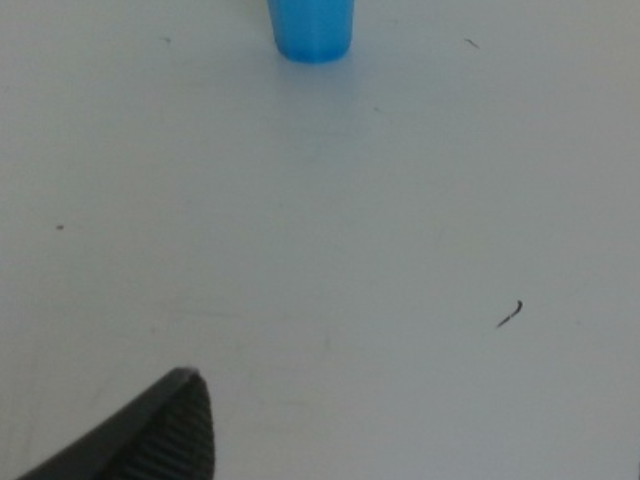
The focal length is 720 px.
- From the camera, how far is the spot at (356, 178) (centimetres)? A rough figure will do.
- 37cm
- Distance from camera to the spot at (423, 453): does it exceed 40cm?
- no
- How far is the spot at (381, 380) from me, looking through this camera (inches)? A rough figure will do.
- 11in
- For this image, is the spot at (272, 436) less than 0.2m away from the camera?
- no
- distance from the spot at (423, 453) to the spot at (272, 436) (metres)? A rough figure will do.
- 0.05m
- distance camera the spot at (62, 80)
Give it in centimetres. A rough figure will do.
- 46cm
